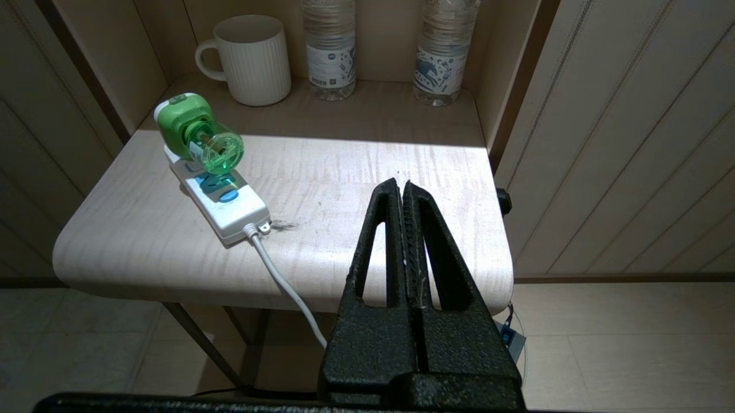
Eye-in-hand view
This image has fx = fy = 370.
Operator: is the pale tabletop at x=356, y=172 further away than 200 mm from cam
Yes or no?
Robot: yes
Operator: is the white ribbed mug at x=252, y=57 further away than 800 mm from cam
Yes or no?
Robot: no
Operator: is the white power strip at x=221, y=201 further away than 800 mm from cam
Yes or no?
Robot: no
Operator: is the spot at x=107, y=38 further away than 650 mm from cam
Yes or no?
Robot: no
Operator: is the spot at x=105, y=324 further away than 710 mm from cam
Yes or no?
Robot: yes
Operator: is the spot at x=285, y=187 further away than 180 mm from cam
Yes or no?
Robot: yes
